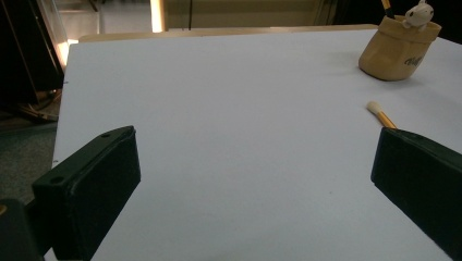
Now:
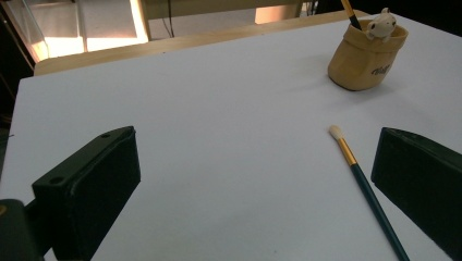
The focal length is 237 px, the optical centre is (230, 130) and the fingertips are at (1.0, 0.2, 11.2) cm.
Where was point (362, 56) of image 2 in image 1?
[397, 45]
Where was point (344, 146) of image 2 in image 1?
[384, 118]
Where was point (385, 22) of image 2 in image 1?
[423, 10]
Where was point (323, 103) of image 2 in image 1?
[357, 87]
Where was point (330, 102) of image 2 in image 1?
[364, 87]
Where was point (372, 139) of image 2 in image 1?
[408, 118]
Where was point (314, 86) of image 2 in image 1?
[347, 74]
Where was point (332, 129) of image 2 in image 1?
[371, 105]
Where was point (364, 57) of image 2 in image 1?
[399, 46]
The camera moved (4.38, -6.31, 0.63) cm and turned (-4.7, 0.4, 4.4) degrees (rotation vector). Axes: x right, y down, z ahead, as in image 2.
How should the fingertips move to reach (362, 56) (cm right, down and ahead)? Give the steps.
Same point in image 1: (397, 45)
Lens distortion: small
Corrected for the turn = (397, 45) rotated by (4.7, -0.4, -4.4) degrees = (393, 10)
Disparity in y = 10 - 56 = -46 px
Pixels from centre = 10 - 130 = -120 px
Depth = (focal length * move down - pixels from centre * move ahead) / disparity = (237 * (-6.31) - (-120) * 0.63) / (-46) = (-1495.47 - (-75.6)) / (-46) = -1419.87 / (-46) = 30.9 cm
Right of the camera: about 17.3 cm
Down from the camera: about -9.8 cm
From the fingertips = (right, down, depth) - fingertips = (17.3, -9.8, 30.9) - (1.0, 0.2, 11.2) = (16.3, -10.0, 19.7) cm
Between the fingers? no
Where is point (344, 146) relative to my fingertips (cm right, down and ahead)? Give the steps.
Same point in image 1: (384, 118)
Lens distortion: small
Corrected for the turn = (384, 118) rotated by (4.7, -0.4, -4.4) degrees = (381, 87)
Disparity in y = 87 - 146 = -59 px
Pixels from centre = 87 - 130 = -43 px
Depth = (focal length * move down - pixels from centre * move ahead) / disparity = (237 * (-6.31) - (-43) * 0.63) / (-59) = (-1495.47 - (-27.09)) / (-59) = -1468.38 / (-59) = 24.9 cm
Right of the camera = (x - centre x) * depth / focal length = (344 - 230) * 24.9 / 237 = 12.0 cm
Down from the camera = (y - centre y) * depth / focal length = (146 - 130) * 24.9 / 237 = 1.7 cm
From the fingertips = (right, down, depth) - fingertips = (12.0, 1.7, 24.9) - (1.0, 0.2, 11.2) = (11.0, 1.5, 13.7) cm
Between the fingers? no
